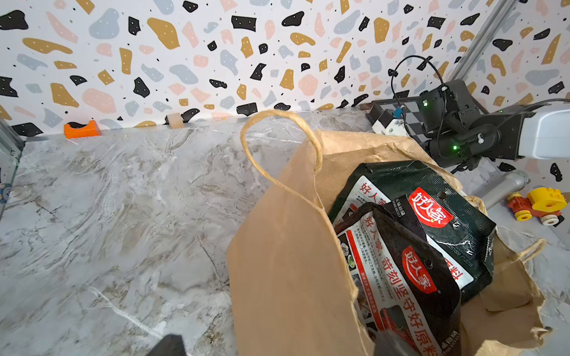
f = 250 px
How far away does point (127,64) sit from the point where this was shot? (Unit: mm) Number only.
525
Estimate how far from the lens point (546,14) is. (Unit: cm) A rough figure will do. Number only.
66
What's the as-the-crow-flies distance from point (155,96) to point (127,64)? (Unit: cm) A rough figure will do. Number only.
8
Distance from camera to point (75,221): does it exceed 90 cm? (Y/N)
N
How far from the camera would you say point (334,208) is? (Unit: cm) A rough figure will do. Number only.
36
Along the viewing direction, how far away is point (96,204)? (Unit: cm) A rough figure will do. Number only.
46
